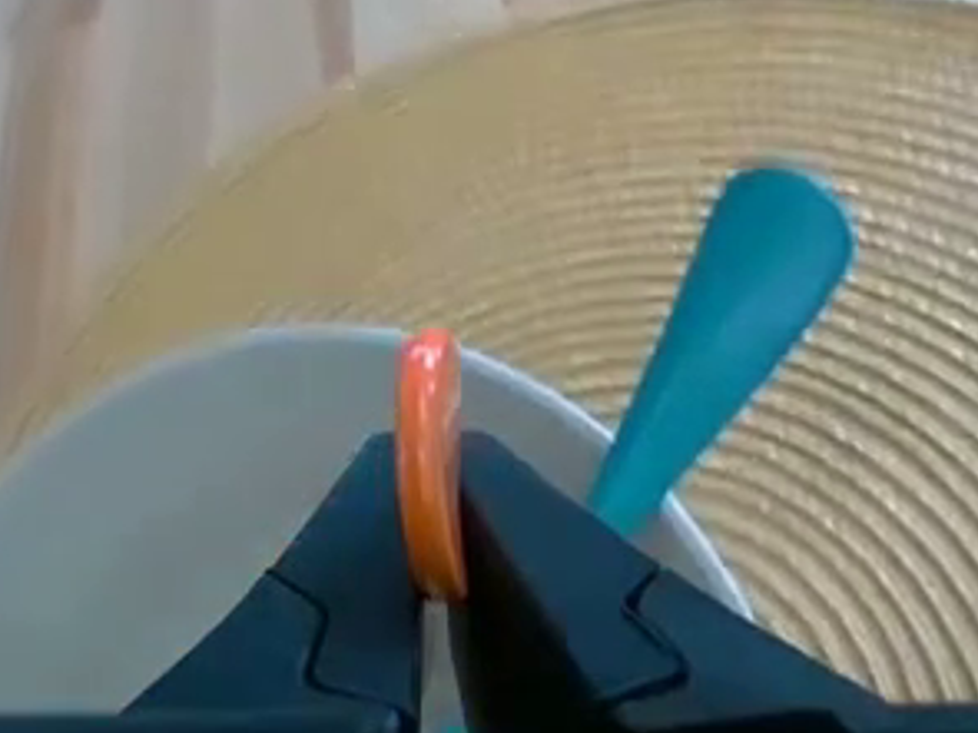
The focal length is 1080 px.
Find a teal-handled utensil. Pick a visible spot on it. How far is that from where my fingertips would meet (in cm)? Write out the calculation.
Where the fingertips would meet: pixel (454, 492), depth ≈ 10.9 cm
Teal-handled utensil: pixel (777, 237), depth ≈ 14.7 cm
Ahead = object depth − fingertip depth = 14.7 − 10.9 = 3.8 cm
Right of the fingertips ≈ 4.8 cm
Down from the fingertips ≈ -2.8 cm
Straight-line distance = √(ahead² + right² + down²) = √(3.8² + 4.8² + (-2.8)²) = 6.7 cm
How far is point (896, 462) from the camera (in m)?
0.21
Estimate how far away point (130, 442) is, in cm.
21.5
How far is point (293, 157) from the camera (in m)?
0.30
